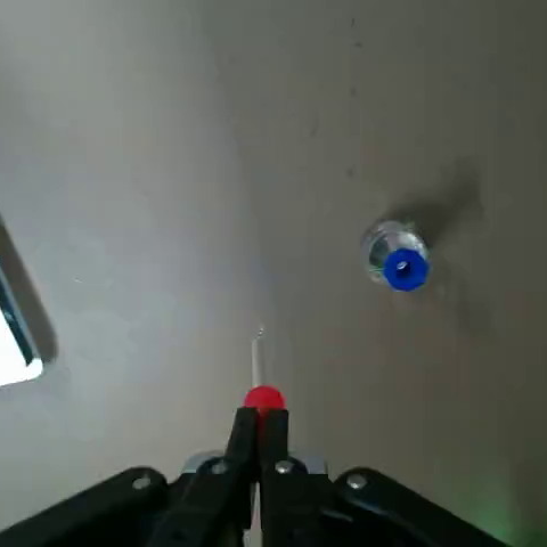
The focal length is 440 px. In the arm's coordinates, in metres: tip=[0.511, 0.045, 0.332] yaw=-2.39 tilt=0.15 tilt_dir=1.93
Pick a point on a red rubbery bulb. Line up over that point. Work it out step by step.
Red rubbery bulb: at (264, 398)
Where the gripper would land: (299, 248)
Gap right in the picture ≈ -0.001 m
Gap up in the picture ≈ 0.006 m, after correcting for the viewing angle (in raw pixels, the point is below the landing spot)
Picture right, in the arm's axes = (cos(yaw), sin(yaw)) = (cos(-2.39), sin(-2.39)) = (-0.731, -0.683)
Picture up, in the arm's axes = (-sin(yaw), cos(yaw)) = (0.683, -0.731)
Move = gap right * picture right + gap up * picture up = -0.001 * (-0.731, -0.683) + 0.006 * (0.683, -0.731) = (0.005, -0.004) m
Goal = tip + move = (0.511, 0.045) + (0.005, -0.004) = (0.516, 0.041) m
Distance to move = sqrt(0.005^2 + (-0.004)^2) = 0.006 m
Lined up already (within 0.02 m)? 0.006 < 0.02, so yes
